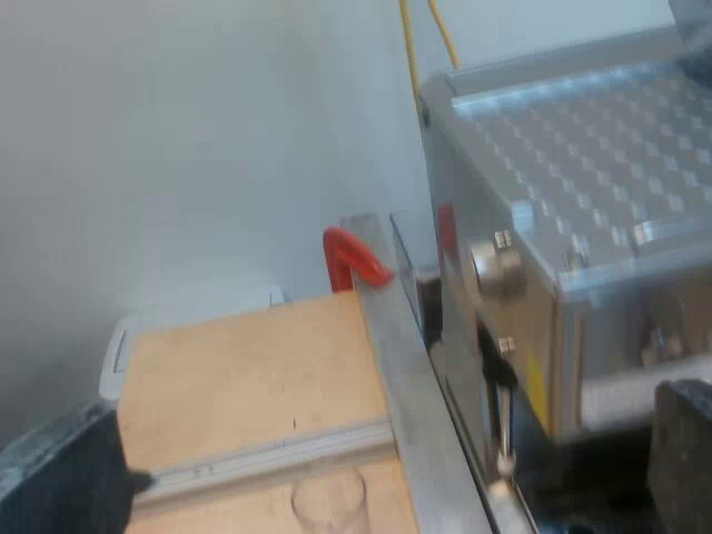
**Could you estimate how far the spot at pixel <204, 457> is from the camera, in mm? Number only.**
630

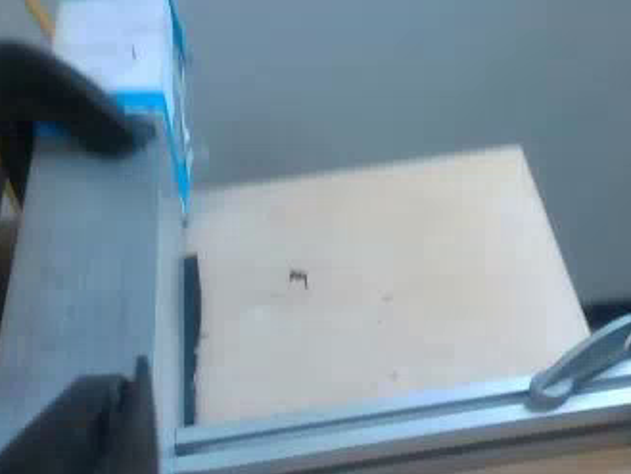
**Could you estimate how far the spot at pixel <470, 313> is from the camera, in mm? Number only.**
674

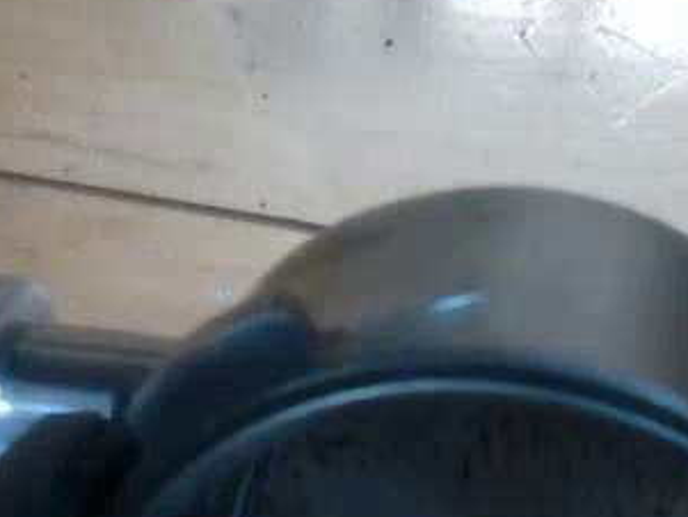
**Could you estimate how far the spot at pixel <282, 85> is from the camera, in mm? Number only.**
295

